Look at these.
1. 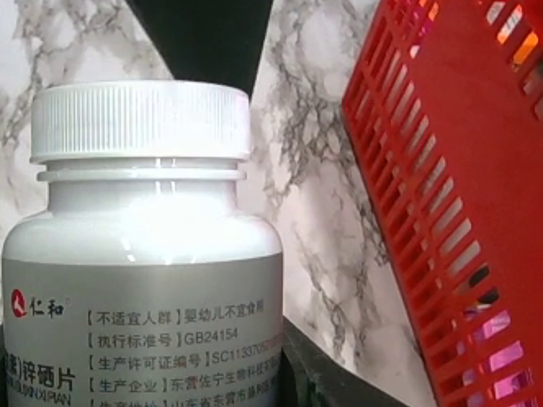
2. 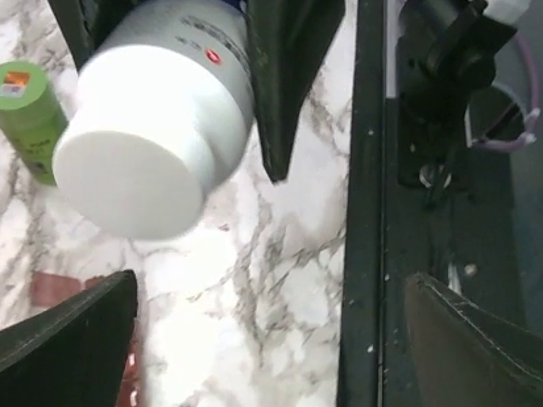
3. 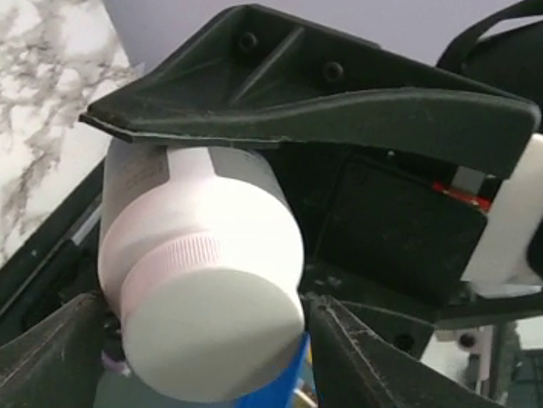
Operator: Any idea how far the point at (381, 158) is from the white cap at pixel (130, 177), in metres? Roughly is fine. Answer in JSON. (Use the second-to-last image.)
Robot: {"answer_m": 0.41}
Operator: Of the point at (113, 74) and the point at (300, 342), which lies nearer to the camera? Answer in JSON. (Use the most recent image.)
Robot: {"answer": "point at (300, 342)"}
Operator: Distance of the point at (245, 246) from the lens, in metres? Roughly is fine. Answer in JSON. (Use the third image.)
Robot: {"answer_m": 0.12}
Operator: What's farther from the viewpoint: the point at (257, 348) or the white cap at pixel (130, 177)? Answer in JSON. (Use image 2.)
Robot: {"answer": "point at (257, 348)"}
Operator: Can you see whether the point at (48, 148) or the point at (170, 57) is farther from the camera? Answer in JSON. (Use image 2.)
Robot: {"answer": "point at (48, 148)"}
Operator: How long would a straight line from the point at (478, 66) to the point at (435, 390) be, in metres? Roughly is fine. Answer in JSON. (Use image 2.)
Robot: {"answer_m": 0.37}
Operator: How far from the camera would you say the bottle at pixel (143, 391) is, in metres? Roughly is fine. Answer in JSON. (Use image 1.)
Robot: {"answer_m": 0.09}
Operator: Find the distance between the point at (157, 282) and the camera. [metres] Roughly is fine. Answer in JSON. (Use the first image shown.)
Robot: {"answer_m": 0.09}
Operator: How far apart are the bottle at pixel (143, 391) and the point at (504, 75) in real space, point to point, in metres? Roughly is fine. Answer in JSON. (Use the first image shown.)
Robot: {"answer_m": 0.32}
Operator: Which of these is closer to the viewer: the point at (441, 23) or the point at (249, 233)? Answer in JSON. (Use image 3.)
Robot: {"answer": "point at (249, 233)"}
